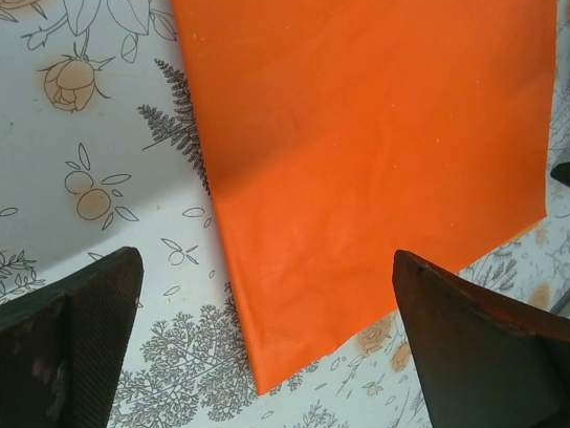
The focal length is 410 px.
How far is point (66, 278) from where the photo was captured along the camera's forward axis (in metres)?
0.109

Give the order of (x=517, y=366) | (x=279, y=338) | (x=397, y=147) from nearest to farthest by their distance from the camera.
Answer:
1. (x=517, y=366)
2. (x=279, y=338)
3. (x=397, y=147)

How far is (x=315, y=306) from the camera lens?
0.718 feet

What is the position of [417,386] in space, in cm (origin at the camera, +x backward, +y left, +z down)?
(-29.7, -9.4, 12.2)

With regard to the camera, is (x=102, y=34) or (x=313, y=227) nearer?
(x=102, y=34)

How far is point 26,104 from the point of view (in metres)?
0.134

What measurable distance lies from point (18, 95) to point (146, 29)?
0.051 m

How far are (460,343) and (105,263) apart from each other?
102 mm

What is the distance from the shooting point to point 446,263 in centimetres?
28.1

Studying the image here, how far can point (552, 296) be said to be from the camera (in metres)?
0.388

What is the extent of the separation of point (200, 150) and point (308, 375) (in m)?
0.143

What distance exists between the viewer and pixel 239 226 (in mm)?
185

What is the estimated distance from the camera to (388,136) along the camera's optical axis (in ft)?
0.750

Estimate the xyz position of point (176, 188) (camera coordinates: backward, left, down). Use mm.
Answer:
(-169, 45, -11)

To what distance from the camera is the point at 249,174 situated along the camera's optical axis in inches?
7.21

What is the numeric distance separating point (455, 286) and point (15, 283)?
0.477 feet

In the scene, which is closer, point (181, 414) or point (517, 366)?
point (517, 366)

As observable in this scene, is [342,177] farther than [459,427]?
Yes

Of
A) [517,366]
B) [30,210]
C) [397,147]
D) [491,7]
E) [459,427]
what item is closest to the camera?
[517,366]

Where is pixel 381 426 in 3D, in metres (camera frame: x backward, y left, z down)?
(-0.283, -0.066, 0.144)

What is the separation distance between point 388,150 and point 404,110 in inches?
0.96

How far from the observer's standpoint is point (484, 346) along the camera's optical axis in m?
0.088

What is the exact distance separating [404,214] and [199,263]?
0.424ft
